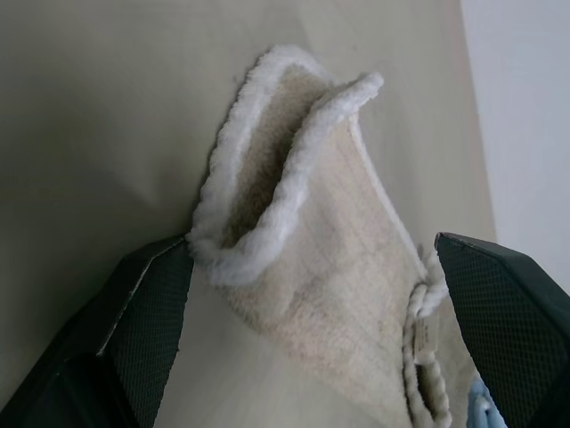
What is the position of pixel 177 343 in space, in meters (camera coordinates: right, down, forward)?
(-0.025, 0.030, 0.083)

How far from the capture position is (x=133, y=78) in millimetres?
89

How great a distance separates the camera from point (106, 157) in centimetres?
8.3

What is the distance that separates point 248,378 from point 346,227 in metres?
0.082

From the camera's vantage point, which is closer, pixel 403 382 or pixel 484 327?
pixel 484 327

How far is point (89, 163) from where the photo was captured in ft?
0.262

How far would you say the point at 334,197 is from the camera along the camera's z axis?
6.27 inches

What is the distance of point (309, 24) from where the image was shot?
16.0cm

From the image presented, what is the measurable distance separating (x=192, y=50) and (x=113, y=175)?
0.045m

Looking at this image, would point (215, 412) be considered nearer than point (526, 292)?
No

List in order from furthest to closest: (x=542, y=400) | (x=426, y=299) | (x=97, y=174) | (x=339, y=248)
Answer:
(x=426, y=299)
(x=339, y=248)
(x=97, y=174)
(x=542, y=400)

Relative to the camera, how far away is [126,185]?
0.280ft

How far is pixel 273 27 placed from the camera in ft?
0.442

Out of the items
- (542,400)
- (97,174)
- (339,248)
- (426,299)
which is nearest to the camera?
(542,400)

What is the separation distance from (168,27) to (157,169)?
0.133ft

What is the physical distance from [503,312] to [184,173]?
3.26 inches

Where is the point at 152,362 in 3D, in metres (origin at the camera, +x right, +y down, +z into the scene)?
(-0.027, 0.030, 0.070)

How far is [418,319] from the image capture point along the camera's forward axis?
22.7cm

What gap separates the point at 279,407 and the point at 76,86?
0.122m

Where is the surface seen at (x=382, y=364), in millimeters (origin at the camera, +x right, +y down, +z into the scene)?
(52, 80, 187)

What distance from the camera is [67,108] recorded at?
77mm

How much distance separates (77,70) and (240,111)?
0.047 metres

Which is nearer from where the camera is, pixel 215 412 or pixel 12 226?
pixel 12 226
